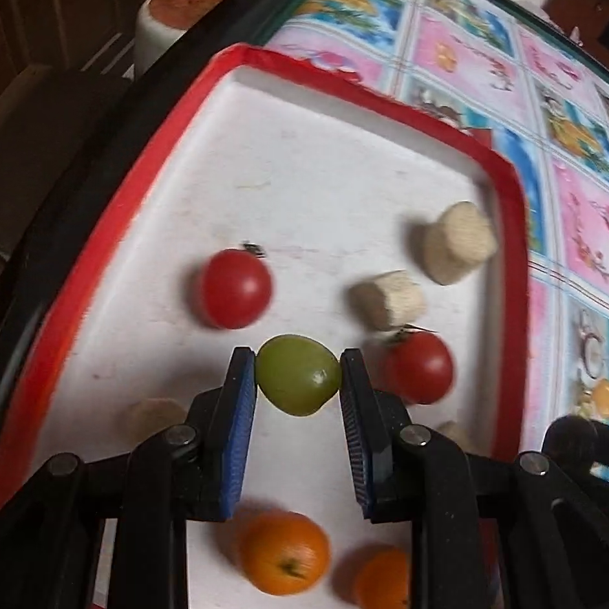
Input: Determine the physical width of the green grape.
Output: 26 millimetres
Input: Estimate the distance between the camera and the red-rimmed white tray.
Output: 220 millimetres
